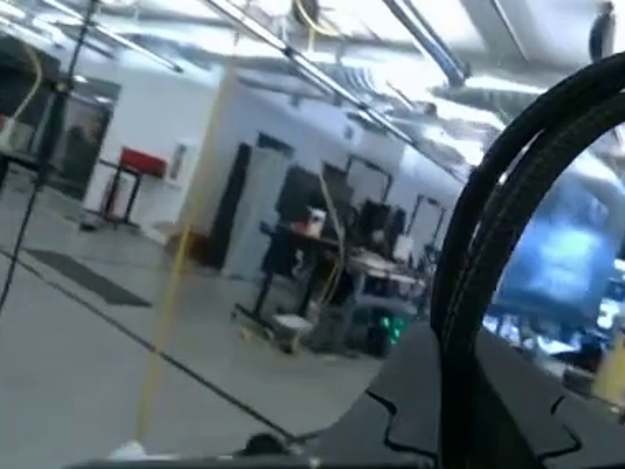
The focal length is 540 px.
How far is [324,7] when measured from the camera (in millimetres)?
4798

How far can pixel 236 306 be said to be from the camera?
5.323m

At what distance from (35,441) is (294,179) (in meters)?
3.568

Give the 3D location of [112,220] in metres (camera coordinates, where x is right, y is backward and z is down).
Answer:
(-2.095, -6.099, -0.145)

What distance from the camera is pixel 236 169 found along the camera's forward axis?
5.633 m

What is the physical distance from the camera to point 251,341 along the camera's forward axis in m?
4.541

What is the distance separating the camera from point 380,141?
5.488 m

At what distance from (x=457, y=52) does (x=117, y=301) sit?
3484 mm

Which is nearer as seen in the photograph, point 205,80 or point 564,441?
point 564,441

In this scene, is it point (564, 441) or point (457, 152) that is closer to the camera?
point (564, 441)

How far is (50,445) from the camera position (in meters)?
2.193

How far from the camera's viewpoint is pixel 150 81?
5.964 meters

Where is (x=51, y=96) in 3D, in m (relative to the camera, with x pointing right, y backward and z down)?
(-1.203, -2.726, -0.644)

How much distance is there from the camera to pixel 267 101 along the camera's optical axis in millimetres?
5657

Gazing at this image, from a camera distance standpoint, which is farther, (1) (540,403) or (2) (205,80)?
(2) (205,80)

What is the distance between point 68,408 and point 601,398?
2.266 metres

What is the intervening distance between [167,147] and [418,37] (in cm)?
296.3

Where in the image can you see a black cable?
(525, 210)
